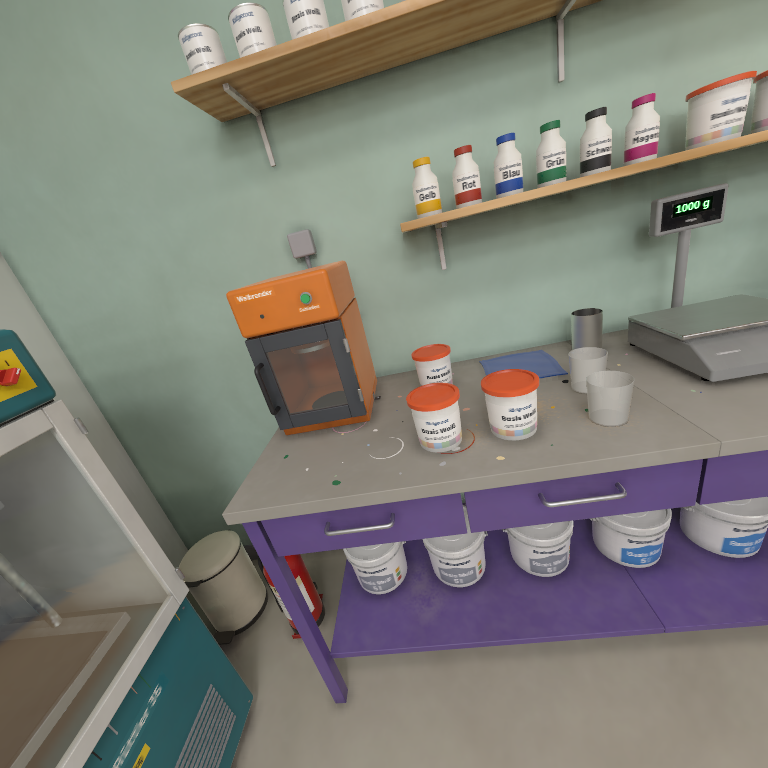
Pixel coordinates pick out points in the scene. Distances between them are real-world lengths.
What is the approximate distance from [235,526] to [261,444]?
1.813ft

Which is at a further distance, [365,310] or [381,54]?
[365,310]

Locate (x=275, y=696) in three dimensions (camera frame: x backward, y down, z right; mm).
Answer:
(-1214, 1128, -391)

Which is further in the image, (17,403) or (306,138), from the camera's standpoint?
(306,138)

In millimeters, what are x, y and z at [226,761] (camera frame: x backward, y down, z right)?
(-1016, 1140, -476)

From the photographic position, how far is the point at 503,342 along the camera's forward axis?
1274mm

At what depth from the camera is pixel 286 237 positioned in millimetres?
1165

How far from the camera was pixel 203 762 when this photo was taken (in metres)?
0.934

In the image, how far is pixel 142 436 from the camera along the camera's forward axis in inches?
60.56

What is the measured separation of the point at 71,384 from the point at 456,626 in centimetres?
174.3

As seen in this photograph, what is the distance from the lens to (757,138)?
31.56 inches

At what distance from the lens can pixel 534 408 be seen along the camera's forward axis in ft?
2.511

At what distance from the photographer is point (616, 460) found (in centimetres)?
66.9

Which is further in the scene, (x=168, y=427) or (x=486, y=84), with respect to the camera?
(x=168, y=427)

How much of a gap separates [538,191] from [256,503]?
1049 mm

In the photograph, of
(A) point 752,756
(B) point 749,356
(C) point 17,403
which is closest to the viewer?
(C) point 17,403

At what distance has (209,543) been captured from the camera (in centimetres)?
144.6

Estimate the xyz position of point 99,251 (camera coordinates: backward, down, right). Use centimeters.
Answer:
(-121.7, -47.9, -102.9)

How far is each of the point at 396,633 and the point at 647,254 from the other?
4.949 feet

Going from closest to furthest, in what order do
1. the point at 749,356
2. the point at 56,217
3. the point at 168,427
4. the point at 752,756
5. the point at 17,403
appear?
the point at 17,403 → the point at 749,356 → the point at 752,756 → the point at 56,217 → the point at 168,427

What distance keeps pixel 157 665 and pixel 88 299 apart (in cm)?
125.8

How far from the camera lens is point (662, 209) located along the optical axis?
94.2 centimetres

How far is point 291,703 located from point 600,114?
6.690 ft
